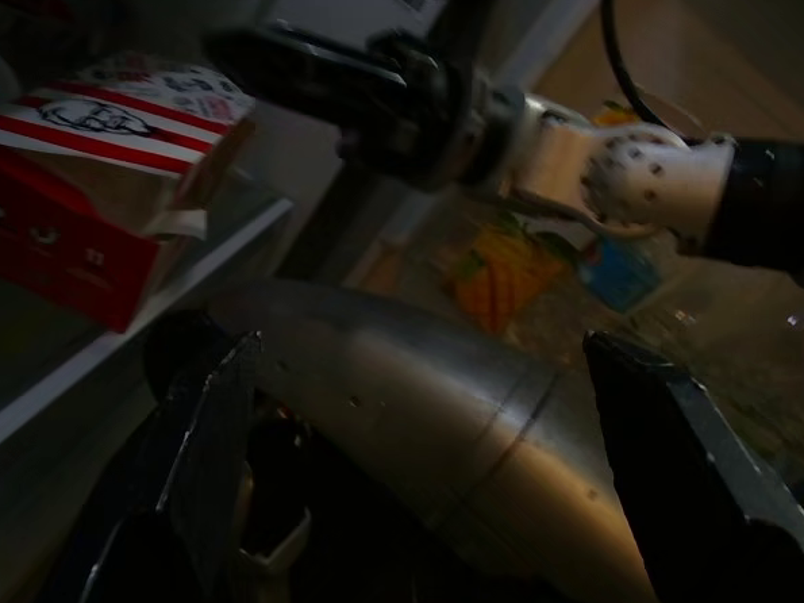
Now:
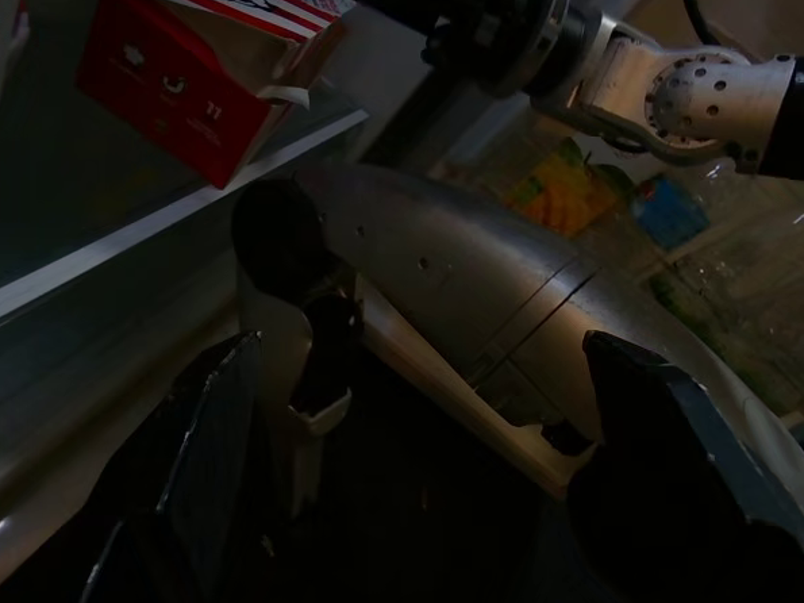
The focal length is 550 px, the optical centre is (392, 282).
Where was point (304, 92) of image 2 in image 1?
[201, 215]
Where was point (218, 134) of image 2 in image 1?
[105, 281]
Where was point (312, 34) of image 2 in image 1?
[200, 156]
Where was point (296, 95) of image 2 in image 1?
[190, 222]
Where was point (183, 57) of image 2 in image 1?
[48, 206]
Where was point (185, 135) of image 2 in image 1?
[69, 285]
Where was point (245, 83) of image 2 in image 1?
[125, 224]
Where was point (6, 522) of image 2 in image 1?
out of view
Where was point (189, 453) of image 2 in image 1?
on the gripper
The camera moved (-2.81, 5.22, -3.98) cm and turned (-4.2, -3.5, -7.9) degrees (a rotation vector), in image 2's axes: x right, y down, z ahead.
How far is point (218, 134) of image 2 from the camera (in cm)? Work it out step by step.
Match in image 1: (105, 281)
Lens distortion: small
Without the rotation = (105, 281) rotated by (4.2, 3.5, 7.9) degrees = (151, 205)
Parallax in y = 205 − 134 = 71 px
Pixels from centre = 205 − 282 = -77 px
Depth = (focal length × move down − pixels from centre × move ahead) / parallax = (550 × 5.22 − (-77) × (-3.98)) / 71 = (2871 − 306.46) / 71 = 2564.54 / 71 = 36.1 cm
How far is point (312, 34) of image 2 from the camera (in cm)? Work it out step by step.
Match in image 1: (200, 156)
Lens distortion: small
Without the rotation = (200, 156) rotated by (4.2, 3.5, 7.9) degrees = (255, 92)
Parallax in y = 92 − 34 = 58 px
Pixels from centre = 92 − 282 = -190 px
Depth = (focal length × move down − pixels from centre × move ahead) / parallax = (550 × 5.22 − (-190) × (-3.98)) / 58 = (2871 − 756.2) / 58 = 2114.8 / 58 = 36.5 cm
